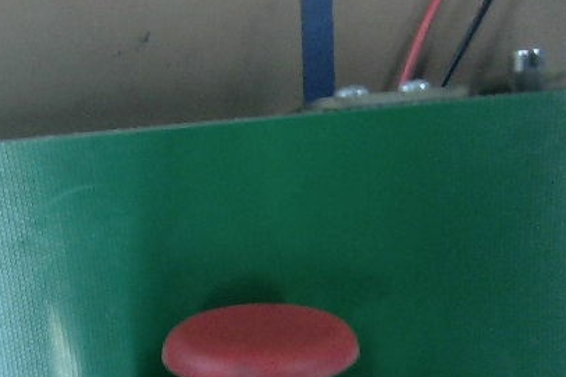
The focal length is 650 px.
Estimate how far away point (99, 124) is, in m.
0.21
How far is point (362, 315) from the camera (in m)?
0.15
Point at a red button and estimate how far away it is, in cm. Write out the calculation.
Position in the image: (259, 355)
Edges: (163, 355), (358, 355)
Apparent size = 358 − 163 = 195 px
True size ≈ 4.1 cm
Depth = focal length × true size / apparent size = 650 × 4.1 / 195 = 13.7 cm
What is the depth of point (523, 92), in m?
0.15
